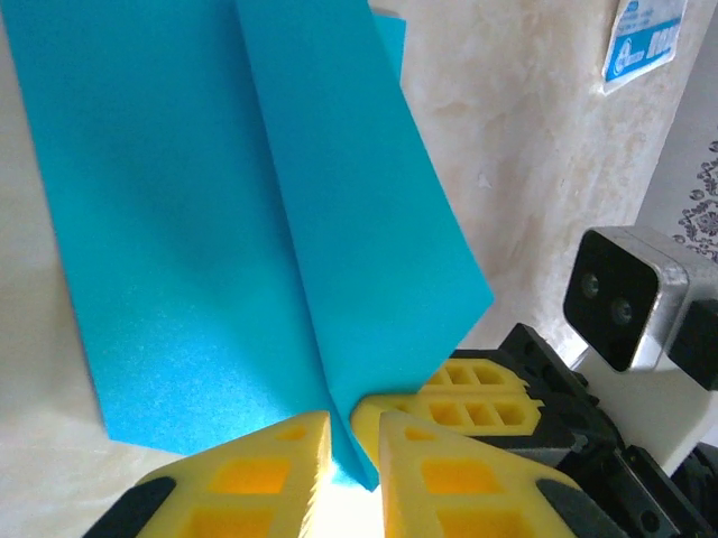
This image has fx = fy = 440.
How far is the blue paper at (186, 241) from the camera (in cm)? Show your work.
Actual size ~ 5.3 cm
Edge pixels: (66, 276), (285, 213)
Size in the image = sqrt((285 - 66)**2 + (276 - 213)**2) = 228 px
Depth = focal length * actual size / size in the image = 440 * 5.3 / 228 = 10.2 cm
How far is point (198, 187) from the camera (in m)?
0.100
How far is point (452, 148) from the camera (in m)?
0.174
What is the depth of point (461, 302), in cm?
12.8
